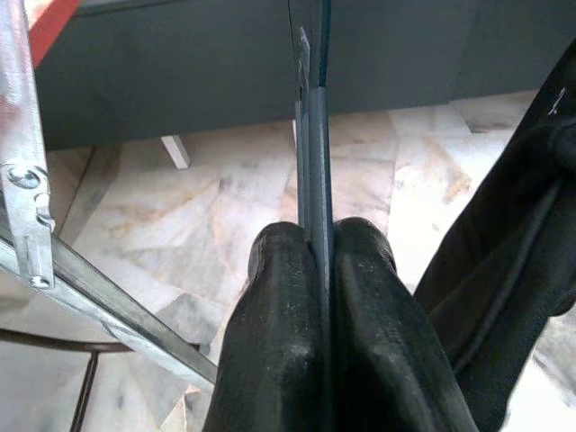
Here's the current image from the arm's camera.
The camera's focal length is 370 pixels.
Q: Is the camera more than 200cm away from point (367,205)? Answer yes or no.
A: No.
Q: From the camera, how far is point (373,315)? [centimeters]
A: 6.1cm.
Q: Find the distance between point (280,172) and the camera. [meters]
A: 1.157m.
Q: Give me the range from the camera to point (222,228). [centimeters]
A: 107.2cm.
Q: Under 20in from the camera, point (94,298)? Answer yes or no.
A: Yes.
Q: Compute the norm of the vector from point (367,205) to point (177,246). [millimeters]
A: 556mm.
